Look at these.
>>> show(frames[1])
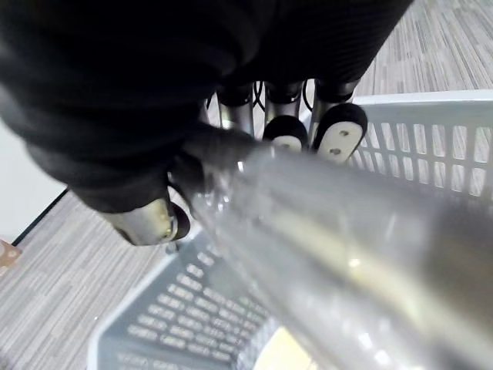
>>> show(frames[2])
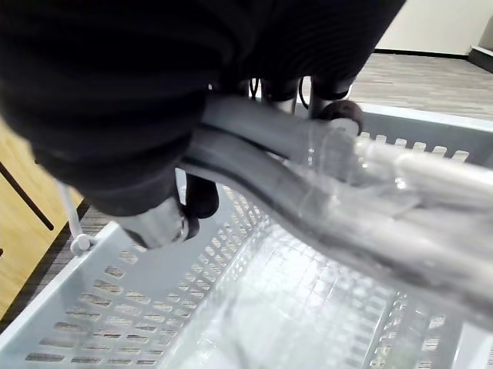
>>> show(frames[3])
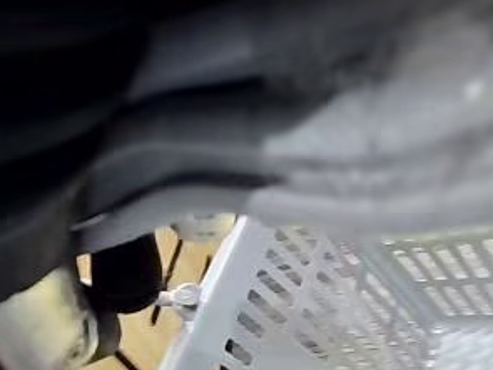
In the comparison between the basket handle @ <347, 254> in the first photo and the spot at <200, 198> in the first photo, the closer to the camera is the basket handle @ <347, 254> in the first photo.
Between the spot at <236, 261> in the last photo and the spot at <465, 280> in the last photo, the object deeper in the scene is the spot at <465, 280> in the last photo.
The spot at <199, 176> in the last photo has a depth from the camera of 7.7 cm.
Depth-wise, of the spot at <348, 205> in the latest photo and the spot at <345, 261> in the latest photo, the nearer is the spot at <348, 205> in the latest photo.
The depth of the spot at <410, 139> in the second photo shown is 22.6 cm.
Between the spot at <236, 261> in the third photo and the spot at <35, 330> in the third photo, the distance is 19.1 cm.
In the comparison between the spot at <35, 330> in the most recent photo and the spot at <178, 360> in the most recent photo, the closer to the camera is the spot at <35, 330> in the most recent photo.
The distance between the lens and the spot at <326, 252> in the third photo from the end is 6.7 cm.
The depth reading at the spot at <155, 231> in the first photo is 9.4 cm.
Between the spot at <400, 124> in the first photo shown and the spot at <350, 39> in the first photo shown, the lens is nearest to the spot at <350, 39> in the first photo shown.
